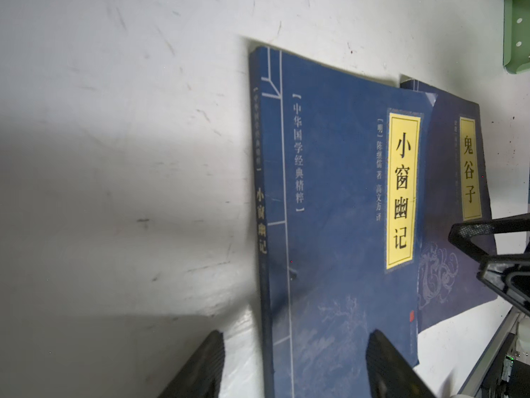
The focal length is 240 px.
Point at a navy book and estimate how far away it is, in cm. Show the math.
Pixel: (457, 197)
Opposite edges: (441, 90), (458, 314)
Apparent span = √((458 - 441)² + (314 - 90)²) = 225 px
True span ≈ 19.3 cm
Distance from the camera = focal length · true span / apparent span = 240 · 19.3 / 225 = 20.6 cm
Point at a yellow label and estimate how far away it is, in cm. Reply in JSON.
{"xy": [403, 126], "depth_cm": 15.1}
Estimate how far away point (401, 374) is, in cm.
7.1
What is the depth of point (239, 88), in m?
0.097
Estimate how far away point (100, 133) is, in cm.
7.0
